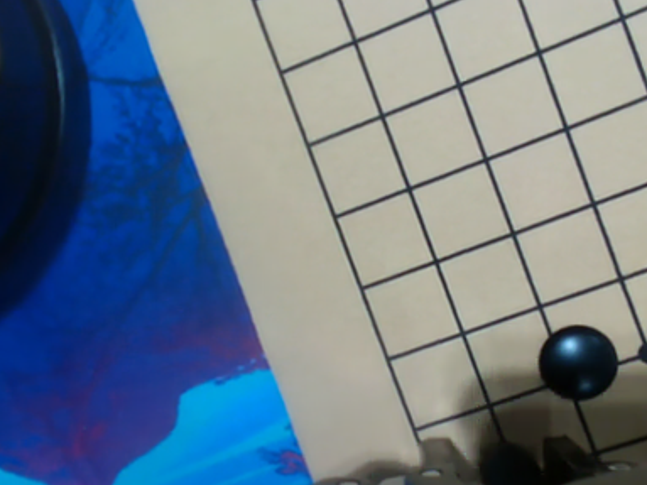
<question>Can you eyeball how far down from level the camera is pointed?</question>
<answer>about 79°</answer>
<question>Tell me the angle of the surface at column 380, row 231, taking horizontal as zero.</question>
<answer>about 1°</answer>
